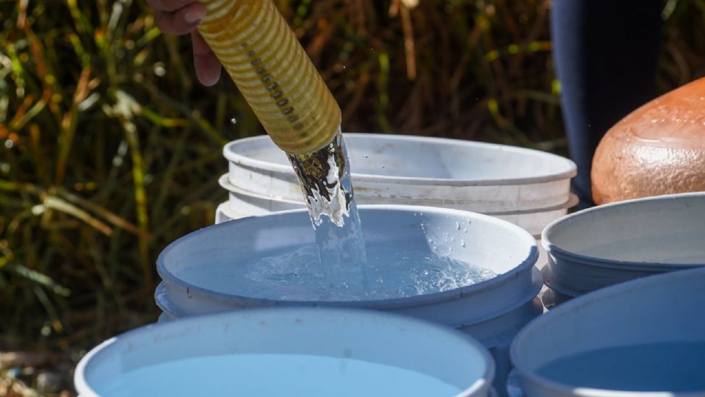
Report the depth value at the white plastic bucket @ (280, 204). 4.4 feet
Give me the range from the camera to the stacked bucket @ (413, 177). 4.5 feet
Determine the length of the bucket rim @ (365, 304). 0.8 feet
